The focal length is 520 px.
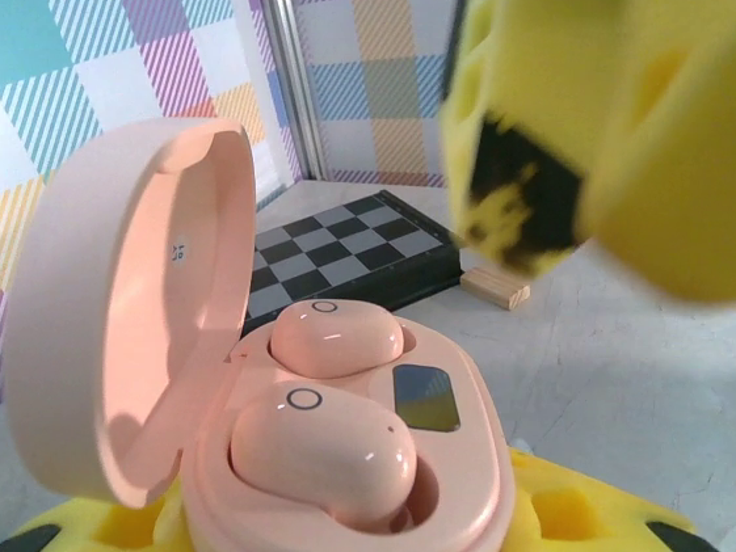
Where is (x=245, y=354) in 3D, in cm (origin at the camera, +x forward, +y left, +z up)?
(7.9, 1.9, -1.2)

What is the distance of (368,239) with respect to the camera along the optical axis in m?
0.548

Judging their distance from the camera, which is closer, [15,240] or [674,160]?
[674,160]

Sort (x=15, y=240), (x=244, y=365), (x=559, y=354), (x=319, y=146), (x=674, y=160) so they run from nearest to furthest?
(x=674, y=160) < (x=244, y=365) < (x=559, y=354) < (x=15, y=240) < (x=319, y=146)

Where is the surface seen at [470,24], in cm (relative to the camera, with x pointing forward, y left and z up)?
(9.1, -1.8, 4.5)

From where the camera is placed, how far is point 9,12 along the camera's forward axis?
1.547 feet

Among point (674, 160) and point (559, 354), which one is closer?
point (674, 160)

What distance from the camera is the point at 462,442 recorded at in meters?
0.061

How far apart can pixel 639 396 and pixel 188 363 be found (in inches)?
14.41

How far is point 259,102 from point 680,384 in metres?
0.667

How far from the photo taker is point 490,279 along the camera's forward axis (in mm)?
499

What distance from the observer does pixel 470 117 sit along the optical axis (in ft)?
0.274

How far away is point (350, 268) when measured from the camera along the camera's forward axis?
502 mm

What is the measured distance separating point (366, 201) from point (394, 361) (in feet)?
1.847

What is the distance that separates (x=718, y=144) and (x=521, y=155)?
0.134ft

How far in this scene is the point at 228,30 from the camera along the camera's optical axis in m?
0.715

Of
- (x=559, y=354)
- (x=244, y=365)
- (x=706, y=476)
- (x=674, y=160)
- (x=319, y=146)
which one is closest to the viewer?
(x=674, y=160)

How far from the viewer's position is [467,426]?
0.065 metres

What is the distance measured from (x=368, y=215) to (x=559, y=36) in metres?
0.524

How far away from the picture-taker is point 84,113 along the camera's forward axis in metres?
0.546

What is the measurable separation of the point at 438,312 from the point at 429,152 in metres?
0.386

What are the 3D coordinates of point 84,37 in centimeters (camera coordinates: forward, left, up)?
(53.6, 30.5, 25.7)

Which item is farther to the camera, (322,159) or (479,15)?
(322,159)
